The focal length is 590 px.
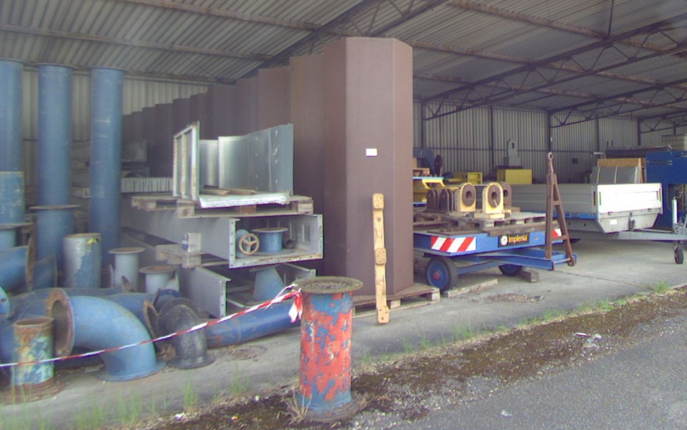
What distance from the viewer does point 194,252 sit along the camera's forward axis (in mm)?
5941

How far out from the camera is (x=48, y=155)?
22.2 feet

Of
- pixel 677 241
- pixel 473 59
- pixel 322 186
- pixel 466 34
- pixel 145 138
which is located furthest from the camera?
pixel 473 59

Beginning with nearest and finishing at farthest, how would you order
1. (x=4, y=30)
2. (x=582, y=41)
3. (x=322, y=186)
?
(x=322, y=186) < (x=4, y=30) < (x=582, y=41)

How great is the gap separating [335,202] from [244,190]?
0.92 metres

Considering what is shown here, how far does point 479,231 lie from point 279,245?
88.6 inches

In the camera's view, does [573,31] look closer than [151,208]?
No

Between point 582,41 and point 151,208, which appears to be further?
point 582,41

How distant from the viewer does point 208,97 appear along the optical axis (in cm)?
942

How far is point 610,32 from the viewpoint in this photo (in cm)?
1501

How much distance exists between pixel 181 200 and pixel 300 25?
9.20m

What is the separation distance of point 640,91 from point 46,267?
80.3 feet

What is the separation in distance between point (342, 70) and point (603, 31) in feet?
39.4

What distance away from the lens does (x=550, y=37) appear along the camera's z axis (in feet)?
51.4

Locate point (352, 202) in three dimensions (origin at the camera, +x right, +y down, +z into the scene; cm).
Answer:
(10, -12, 598)

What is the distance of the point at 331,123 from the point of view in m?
6.18

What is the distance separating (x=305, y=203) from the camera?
18.7 feet

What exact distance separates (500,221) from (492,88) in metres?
15.9

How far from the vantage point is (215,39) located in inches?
582

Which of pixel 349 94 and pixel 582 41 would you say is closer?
pixel 349 94

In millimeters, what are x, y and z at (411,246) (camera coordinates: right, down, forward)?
(799, 351, 6842)

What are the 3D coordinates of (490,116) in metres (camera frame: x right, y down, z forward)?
(6.28, -4.01, 24.54)

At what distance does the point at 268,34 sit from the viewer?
1462 centimetres
